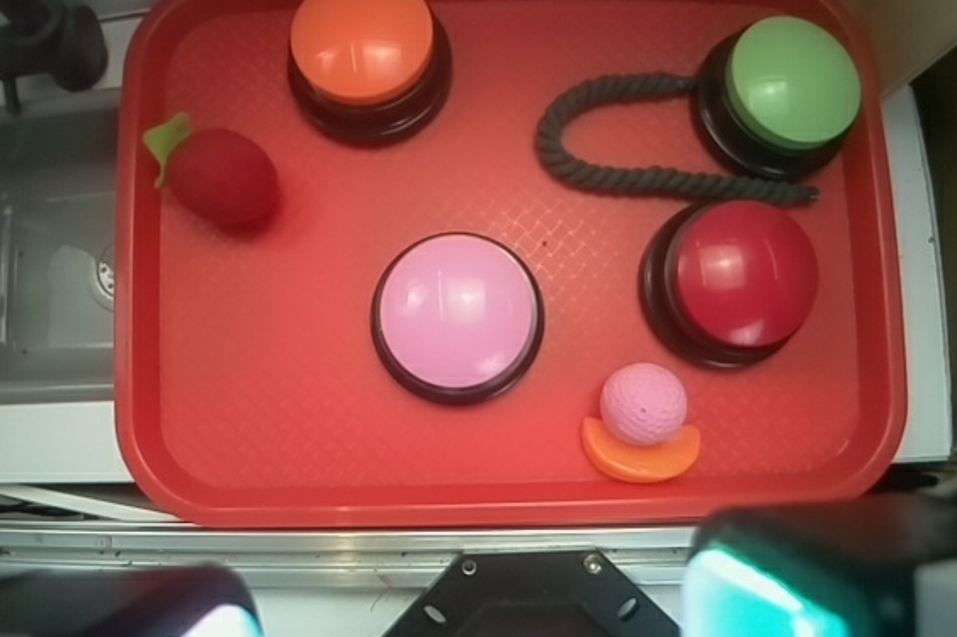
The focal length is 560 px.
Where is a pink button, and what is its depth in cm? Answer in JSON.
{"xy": [456, 316], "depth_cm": 25.4}
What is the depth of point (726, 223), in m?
0.256
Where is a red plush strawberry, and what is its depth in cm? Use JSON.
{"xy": [223, 175], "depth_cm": 26.0}
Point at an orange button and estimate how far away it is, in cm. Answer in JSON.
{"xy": [364, 45], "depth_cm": 26.1}
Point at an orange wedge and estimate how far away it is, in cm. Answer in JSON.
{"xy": [639, 454], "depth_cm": 27.2}
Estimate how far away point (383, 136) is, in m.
0.287
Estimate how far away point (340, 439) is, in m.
0.285
